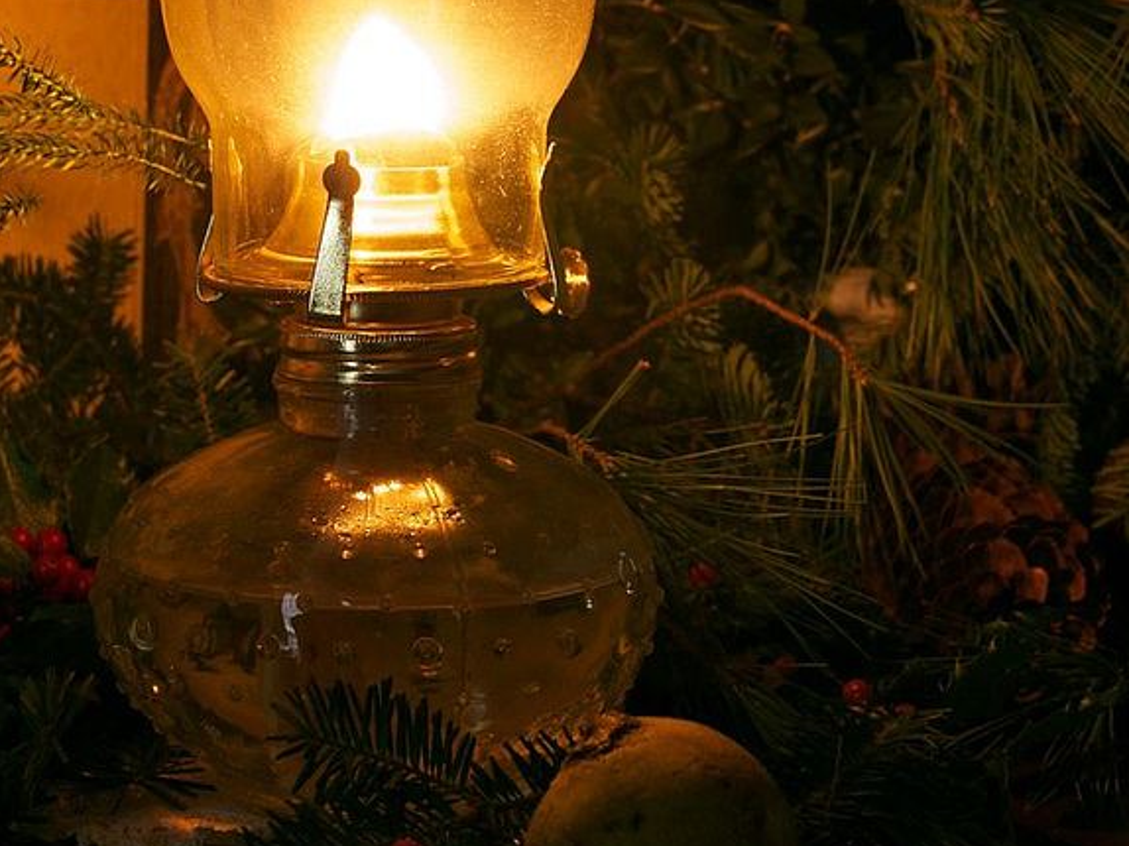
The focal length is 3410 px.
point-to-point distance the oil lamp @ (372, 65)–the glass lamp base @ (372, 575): 12.8 centimeters.
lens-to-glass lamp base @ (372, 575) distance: 82.7 centimeters.
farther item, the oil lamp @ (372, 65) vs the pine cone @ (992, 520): The pine cone.
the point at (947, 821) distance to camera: 83.8 centimeters.
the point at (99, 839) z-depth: 83.7 centimeters.
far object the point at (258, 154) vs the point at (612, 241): The point at (612, 241).
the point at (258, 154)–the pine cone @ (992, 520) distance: 27.0 centimeters.
